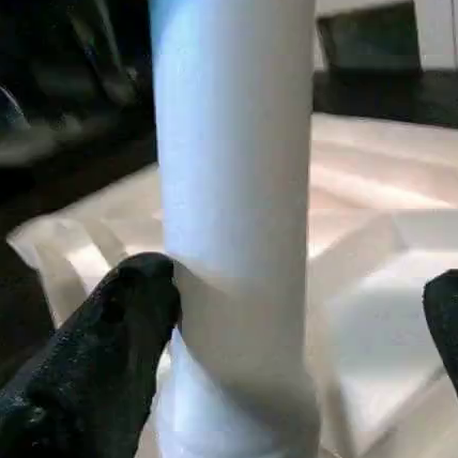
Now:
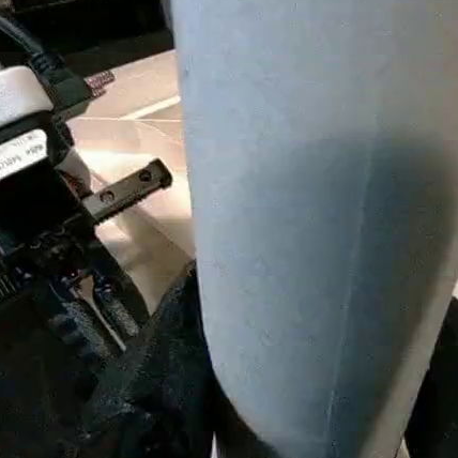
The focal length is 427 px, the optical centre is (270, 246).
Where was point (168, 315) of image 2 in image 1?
on the gripper
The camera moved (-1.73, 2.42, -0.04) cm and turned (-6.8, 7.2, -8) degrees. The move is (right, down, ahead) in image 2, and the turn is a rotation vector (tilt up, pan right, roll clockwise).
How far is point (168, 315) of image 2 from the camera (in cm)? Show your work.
Match in image 1: it moves with the camera, so can't triangulate
Depth: about 7.8 cm
